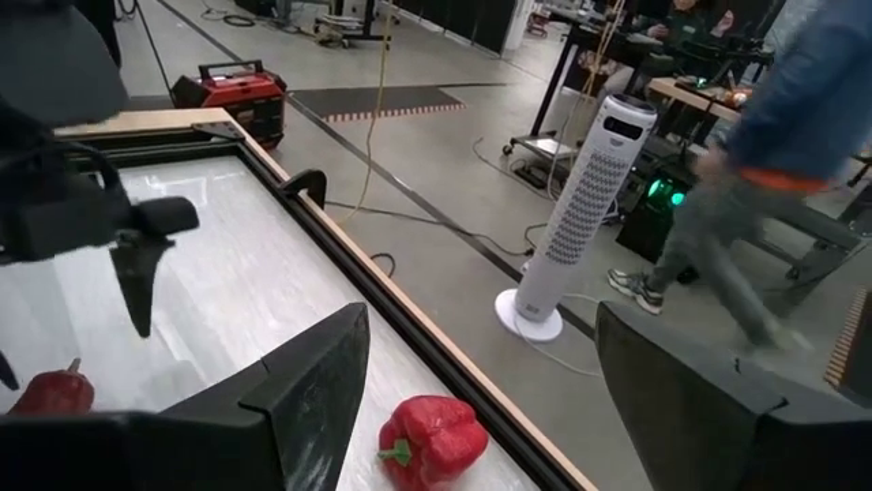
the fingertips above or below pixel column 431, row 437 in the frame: above
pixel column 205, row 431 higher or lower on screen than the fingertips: lower
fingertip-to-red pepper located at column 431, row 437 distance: 25.5 cm
